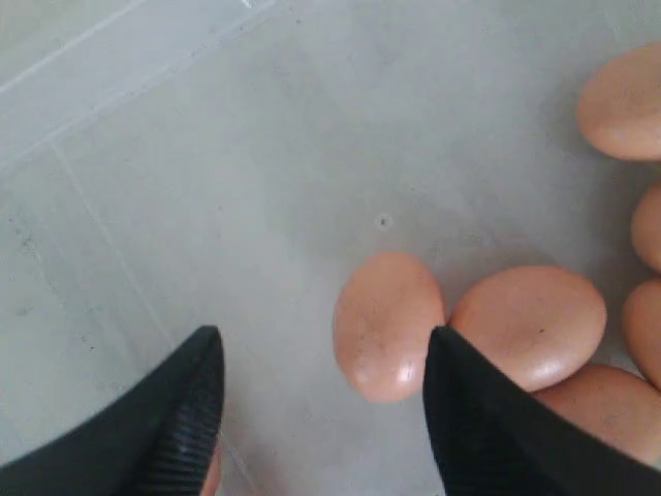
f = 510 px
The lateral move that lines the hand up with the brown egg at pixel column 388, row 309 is 2.2 cm to the right.
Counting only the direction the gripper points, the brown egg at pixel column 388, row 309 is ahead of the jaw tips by 5.3 cm.
